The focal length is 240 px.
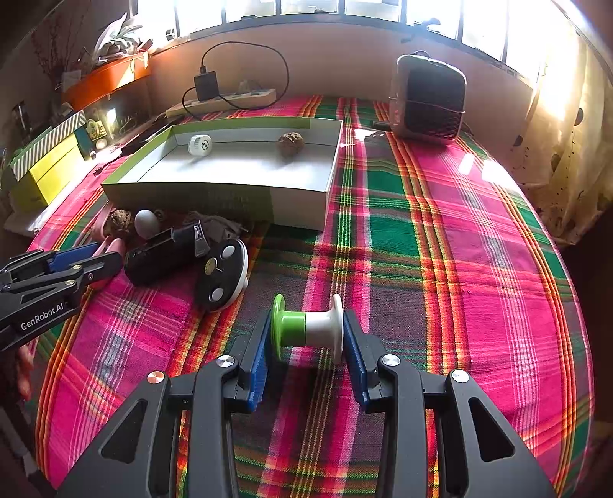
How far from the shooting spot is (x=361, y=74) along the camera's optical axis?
1.319ft

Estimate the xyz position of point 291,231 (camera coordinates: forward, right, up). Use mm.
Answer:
(169, -10, 19)

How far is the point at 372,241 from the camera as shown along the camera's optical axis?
0.163 meters

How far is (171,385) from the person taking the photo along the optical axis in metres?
0.064

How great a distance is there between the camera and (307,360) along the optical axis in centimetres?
11.3

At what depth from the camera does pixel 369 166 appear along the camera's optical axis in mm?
232

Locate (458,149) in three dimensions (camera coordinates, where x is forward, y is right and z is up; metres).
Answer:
(0.293, 0.247, 0.173)

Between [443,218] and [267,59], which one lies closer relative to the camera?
[443,218]

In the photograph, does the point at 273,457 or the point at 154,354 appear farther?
the point at 154,354

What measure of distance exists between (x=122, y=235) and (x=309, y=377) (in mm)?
180

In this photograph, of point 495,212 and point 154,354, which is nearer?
point 154,354

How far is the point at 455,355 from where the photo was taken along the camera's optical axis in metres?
0.108

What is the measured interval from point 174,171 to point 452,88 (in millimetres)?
377

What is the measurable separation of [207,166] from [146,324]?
0.599 feet

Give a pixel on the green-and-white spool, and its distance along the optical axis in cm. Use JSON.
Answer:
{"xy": [307, 328], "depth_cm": 9.8}

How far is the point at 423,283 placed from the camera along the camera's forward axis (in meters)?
0.141

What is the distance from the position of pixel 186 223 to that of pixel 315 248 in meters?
0.106

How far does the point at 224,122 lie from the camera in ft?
0.822
